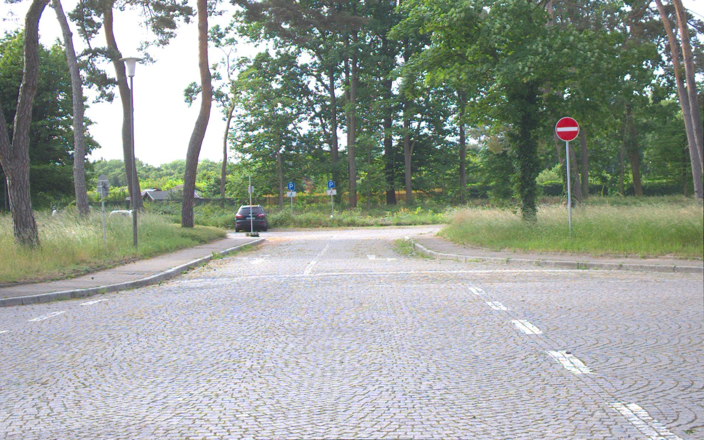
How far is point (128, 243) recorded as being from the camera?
33.8 metres

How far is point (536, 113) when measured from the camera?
35.5m

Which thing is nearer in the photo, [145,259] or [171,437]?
[171,437]

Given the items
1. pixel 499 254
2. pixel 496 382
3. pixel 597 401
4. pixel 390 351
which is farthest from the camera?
pixel 499 254

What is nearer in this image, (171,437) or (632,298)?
(171,437)

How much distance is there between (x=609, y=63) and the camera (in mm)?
32463

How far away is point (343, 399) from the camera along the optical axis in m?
9.38

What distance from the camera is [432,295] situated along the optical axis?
19423 millimetres

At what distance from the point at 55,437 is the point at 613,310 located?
9463 mm

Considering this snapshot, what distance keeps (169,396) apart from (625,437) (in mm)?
3631

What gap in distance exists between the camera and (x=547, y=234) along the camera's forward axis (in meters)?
33.0

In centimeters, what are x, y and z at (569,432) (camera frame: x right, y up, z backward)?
(141, -138, -805)

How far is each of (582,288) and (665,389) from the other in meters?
10.4

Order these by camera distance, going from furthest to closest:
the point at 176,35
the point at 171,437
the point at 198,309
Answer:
the point at 176,35
the point at 198,309
the point at 171,437

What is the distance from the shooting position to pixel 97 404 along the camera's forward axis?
9.54 meters

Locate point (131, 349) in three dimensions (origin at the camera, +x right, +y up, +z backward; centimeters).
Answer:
(-224, -137, -1286)

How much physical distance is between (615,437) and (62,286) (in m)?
17.3

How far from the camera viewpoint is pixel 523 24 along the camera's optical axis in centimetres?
3285

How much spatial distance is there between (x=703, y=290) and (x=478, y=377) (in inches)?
387

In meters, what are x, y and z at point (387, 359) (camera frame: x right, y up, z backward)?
(0.35, -1.33, -11.70)

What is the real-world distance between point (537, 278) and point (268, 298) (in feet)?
21.2

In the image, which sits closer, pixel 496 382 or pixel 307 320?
pixel 496 382

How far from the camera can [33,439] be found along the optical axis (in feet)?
26.8
